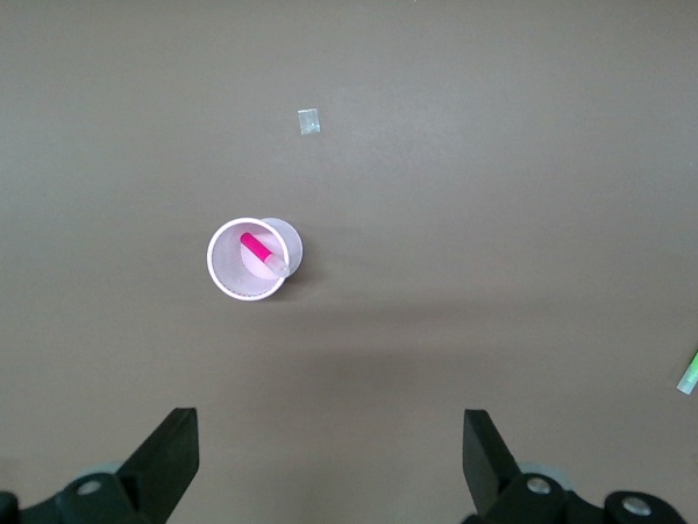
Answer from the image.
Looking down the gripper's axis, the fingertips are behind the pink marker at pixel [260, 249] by 0.361 meters.
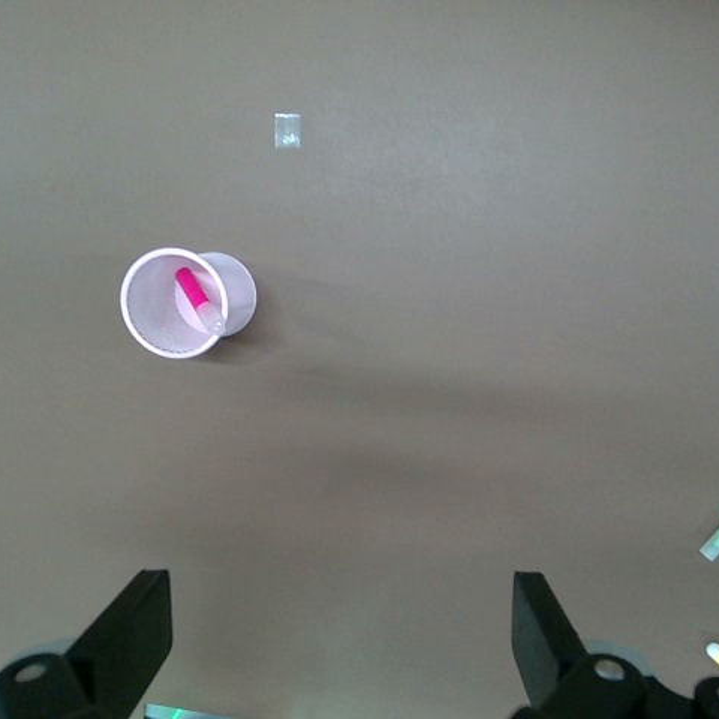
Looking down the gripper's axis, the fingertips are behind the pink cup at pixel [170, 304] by 0.392 meters.
